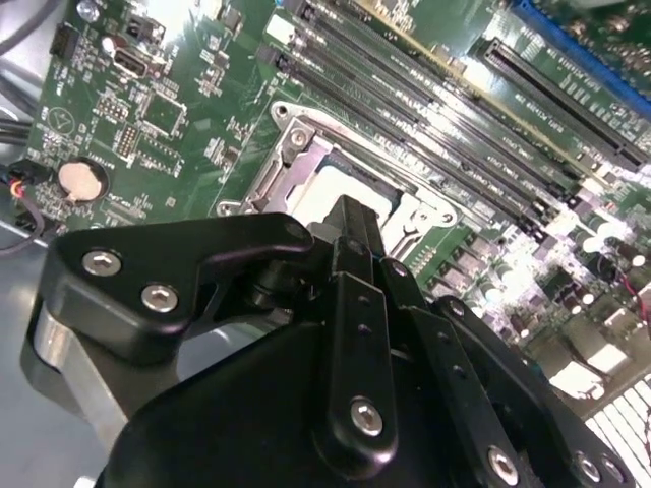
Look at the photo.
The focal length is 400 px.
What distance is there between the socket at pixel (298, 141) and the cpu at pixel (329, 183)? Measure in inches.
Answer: 0.9 in
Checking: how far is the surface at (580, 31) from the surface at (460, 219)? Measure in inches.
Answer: 3.6 in
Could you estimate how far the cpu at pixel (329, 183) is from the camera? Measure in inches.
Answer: 7.5 in
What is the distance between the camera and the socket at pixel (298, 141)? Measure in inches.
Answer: 7.2 in
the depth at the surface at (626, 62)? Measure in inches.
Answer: 5.8 in
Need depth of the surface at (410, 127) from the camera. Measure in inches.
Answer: 7.2 in
